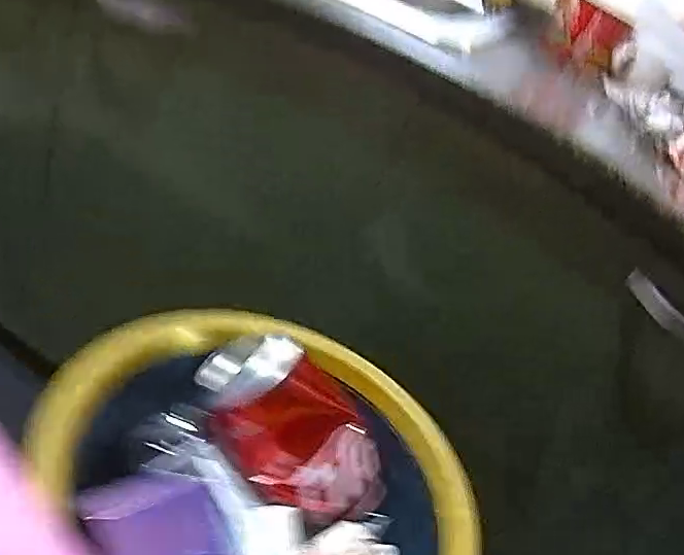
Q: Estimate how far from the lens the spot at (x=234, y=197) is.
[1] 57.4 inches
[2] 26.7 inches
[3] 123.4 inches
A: [2]
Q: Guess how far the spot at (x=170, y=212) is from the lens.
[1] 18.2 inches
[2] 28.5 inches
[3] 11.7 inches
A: [2]
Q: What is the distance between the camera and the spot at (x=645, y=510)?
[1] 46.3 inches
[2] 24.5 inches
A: [2]
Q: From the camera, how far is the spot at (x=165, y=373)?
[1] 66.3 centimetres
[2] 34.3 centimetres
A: [2]
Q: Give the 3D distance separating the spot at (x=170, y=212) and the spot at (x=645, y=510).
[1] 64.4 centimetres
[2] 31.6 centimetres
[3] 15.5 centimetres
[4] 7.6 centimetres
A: [1]
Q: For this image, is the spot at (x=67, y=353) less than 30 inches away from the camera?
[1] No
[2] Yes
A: [1]
